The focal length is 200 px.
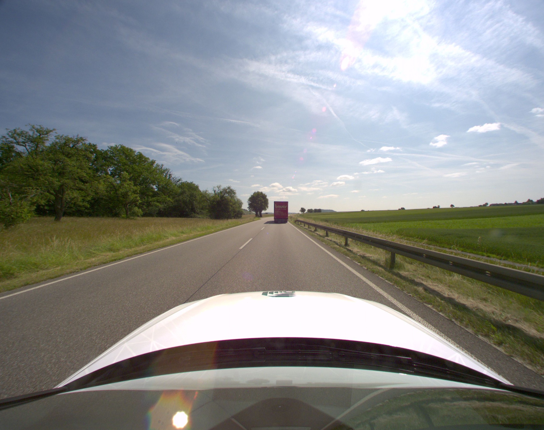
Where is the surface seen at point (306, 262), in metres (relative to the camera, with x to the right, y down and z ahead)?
(0.99, 1.52, 6.49)

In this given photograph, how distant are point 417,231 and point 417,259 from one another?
883 inches

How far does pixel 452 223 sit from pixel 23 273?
51.0 m

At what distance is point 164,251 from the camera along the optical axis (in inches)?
352

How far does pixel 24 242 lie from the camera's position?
30.8 feet

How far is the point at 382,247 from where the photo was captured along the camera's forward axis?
617 centimetres

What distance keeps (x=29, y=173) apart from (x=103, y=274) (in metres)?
26.9

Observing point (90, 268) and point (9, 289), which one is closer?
point (9, 289)

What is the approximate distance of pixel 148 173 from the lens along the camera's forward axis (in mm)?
67881

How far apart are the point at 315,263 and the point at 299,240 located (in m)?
5.52

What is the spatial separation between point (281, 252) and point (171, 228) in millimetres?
14033

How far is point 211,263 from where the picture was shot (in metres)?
6.52

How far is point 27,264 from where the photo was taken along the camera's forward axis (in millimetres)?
6563

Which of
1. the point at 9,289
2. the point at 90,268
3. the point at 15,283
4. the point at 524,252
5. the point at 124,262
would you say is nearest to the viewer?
the point at 9,289

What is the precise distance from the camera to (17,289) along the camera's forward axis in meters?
4.63

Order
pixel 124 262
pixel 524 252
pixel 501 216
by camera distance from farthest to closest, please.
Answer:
1. pixel 501 216
2. pixel 524 252
3. pixel 124 262

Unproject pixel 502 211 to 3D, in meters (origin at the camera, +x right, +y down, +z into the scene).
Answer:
(59.11, -0.58, 53.03)

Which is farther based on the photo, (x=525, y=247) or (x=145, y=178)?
(x=145, y=178)

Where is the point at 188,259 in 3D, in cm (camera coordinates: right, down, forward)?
(-312, 161, 727)

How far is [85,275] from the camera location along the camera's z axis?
5.52 m

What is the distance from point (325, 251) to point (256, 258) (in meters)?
2.92

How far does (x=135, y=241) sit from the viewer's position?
11.6 meters

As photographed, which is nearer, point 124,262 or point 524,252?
point 124,262
